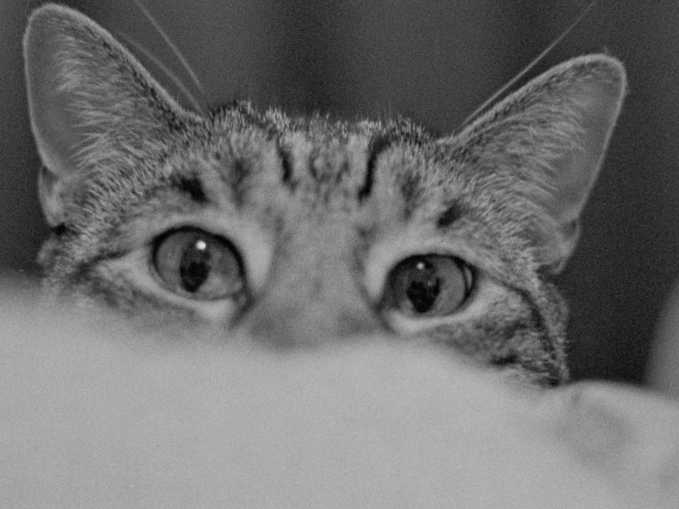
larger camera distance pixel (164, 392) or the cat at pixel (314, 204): the cat at pixel (314, 204)
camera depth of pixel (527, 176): 0.374m
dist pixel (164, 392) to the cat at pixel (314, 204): 0.100m
